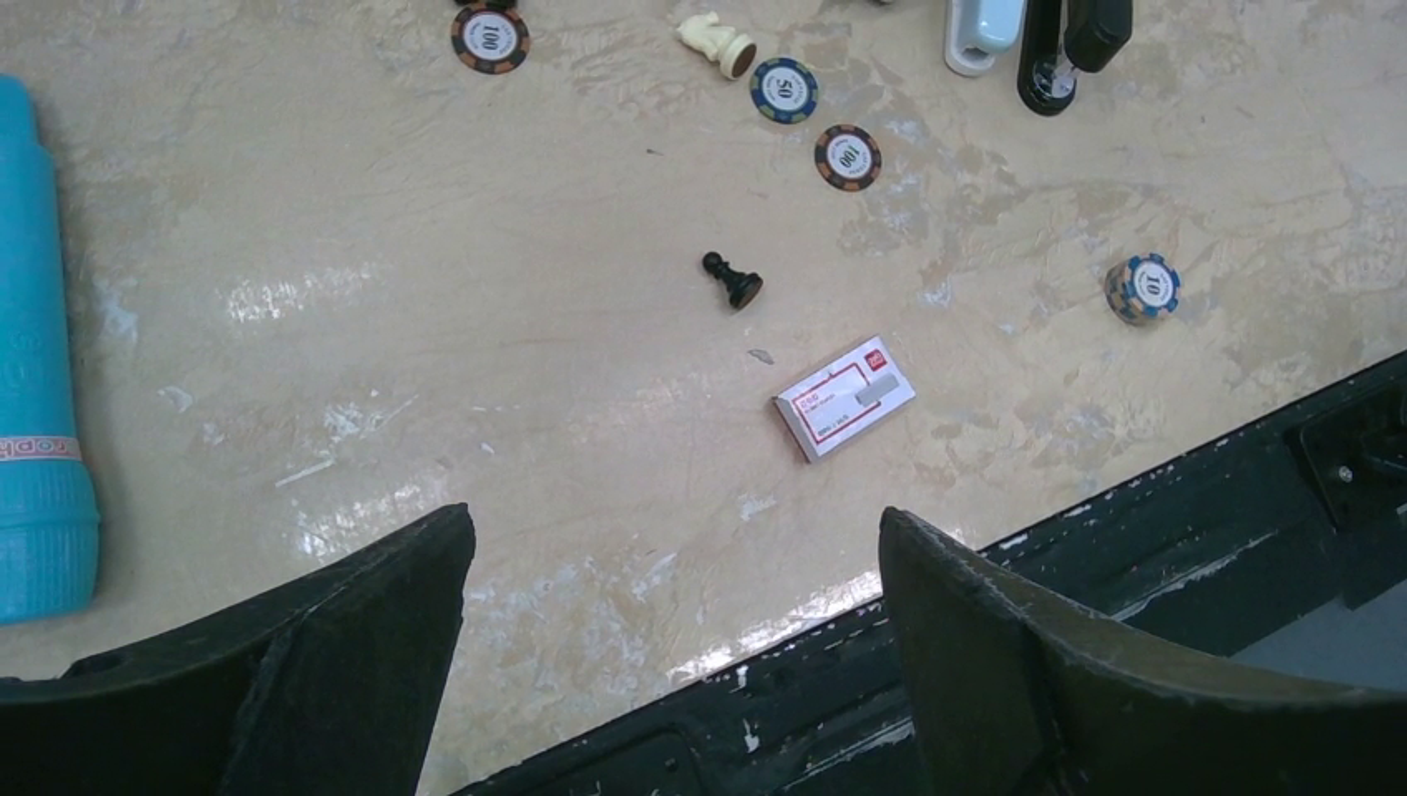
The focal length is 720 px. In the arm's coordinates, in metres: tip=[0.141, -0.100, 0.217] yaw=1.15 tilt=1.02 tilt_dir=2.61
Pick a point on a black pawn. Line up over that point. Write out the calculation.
Black pawn: at (745, 282)
Where the gripper would land: (614, 525)
Error right in the picture ≈ 0.062 m
Error up in the picture ≈ 0.122 m
Picture right, in the arm's axes = (cos(yaw), sin(yaw)) = (cos(1.15), sin(1.15)) = (0.408, 0.913)
Picture up, in the arm's axes = (-sin(yaw), cos(yaw)) = (-0.913, 0.408)
Move = error right × picture right + error up × picture up = 0.062 × (0.408, 0.913) + 0.122 × (-0.913, 0.408) = (-0.086, 0.106) m
Target = tip + move = (0.141, -0.100) + (-0.086, 0.106) = (0.055, 0.006) m
Length of the move = √((-0.086)² + 0.106²) = 0.136 m
Lined up already (within 0.02 m)? 0.136 ≥ 0.02, so no
